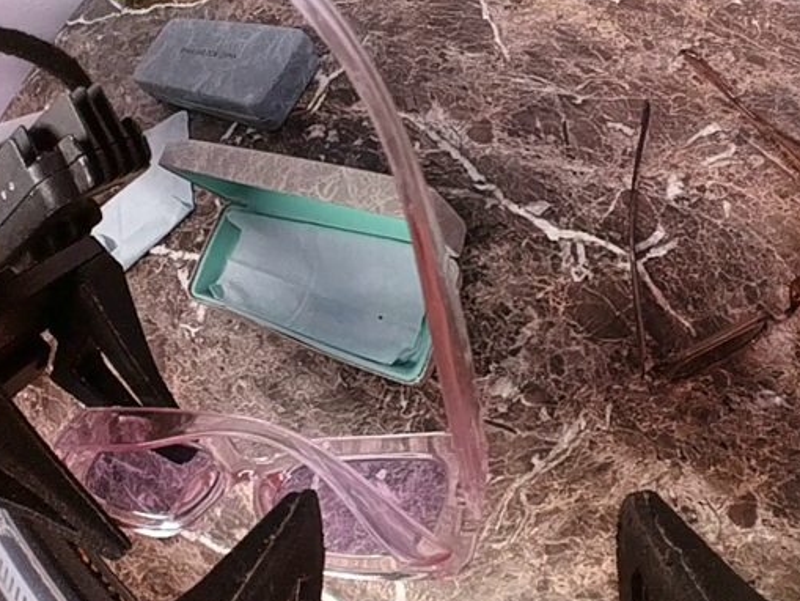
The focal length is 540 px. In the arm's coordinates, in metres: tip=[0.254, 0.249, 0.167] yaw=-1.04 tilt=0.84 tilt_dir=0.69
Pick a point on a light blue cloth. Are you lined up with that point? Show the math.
Light blue cloth: at (337, 287)
Spot straight below the gripper: (532, 480)
Error right in the picture ≈ -0.102 m
Error up in the picture ≈ 0.101 m
Picture right, in the arm's axes = (cos(yaw), sin(yaw)) = (cos(-1.04), sin(-1.04)) = (0.506, -0.862)
Picture up, in the arm's axes = (-sin(yaw), cos(yaw)) = (0.862, 0.506)
Move = error right * picture right + error up * picture up = -0.102 * (0.506, -0.862) + 0.101 * (0.862, 0.506) = (0.035, 0.139) m
Target = tip + move = (0.254, 0.249) + (0.035, 0.139) = (0.289, 0.388) m
Distance to move = sqrt(0.035^2 + 0.139^2) = 0.143 m
Lined up (within 0.02 m)? 0.143 >= 0.02, so no
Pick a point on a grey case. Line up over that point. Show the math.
Grey case: at (239, 73)
Spot straight below the gripper: (532, 480)
Error right in the picture ≈ -0.179 m
Error up in the picture ≈ 0.246 m
Picture right, in the arm's axes = (cos(yaw), sin(yaw)) = (cos(-1.04), sin(-1.04)) = (0.506, -0.862)
Picture up, in the arm's axes = (-sin(yaw), cos(yaw)) = (0.862, 0.506)
Move = error right * picture right + error up * picture up = -0.179 * (0.506, -0.862) + 0.246 * (0.862, 0.506) = (0.121, 0.279) m
Target = tip + move = (0.254, 0.249) + (0.121, 0.279) = (0.375, 0.528) m
Distance to move = sqrt(0.121^2 + 0.279^2) = 0.304 m
Lined up to begin with (within 0.02 m)? 0.304 >= 0.02, so no
